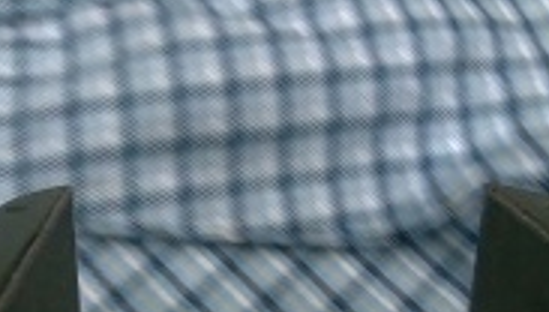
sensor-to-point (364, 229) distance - 6 inches
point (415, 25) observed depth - 7 inches
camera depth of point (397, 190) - 6 inches
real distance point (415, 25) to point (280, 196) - 2 inches
